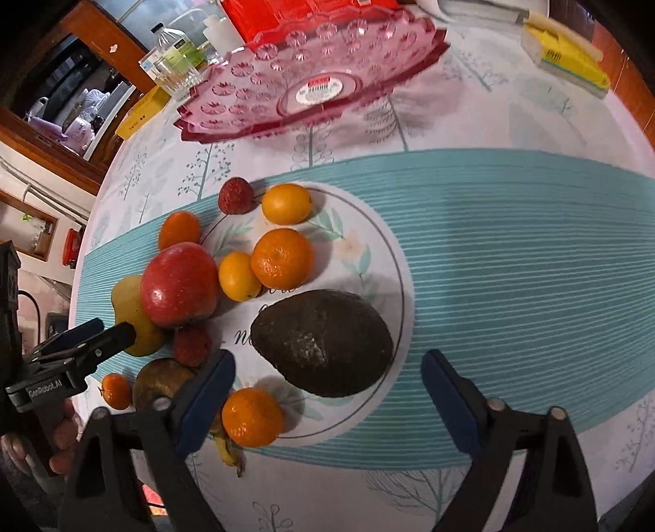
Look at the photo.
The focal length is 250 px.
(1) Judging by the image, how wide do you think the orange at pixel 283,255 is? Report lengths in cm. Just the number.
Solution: 3.8
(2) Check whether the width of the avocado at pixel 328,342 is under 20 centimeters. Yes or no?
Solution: Yes.
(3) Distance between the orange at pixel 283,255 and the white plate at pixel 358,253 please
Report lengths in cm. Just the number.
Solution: 5.1
